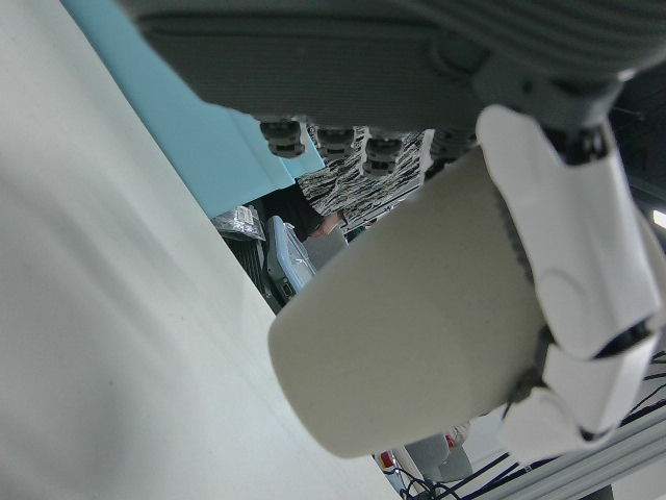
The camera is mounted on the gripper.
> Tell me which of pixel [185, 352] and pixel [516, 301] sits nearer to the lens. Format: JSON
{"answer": "pixel [516, 301]"}
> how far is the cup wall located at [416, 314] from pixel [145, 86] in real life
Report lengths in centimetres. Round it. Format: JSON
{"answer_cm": 37}
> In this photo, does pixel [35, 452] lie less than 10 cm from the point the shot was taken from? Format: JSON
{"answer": false}
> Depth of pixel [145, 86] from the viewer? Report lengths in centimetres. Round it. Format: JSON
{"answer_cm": 40}
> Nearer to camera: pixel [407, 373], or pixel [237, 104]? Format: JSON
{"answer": "pixel [237, 104]"}
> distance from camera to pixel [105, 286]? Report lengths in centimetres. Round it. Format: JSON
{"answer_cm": 23}
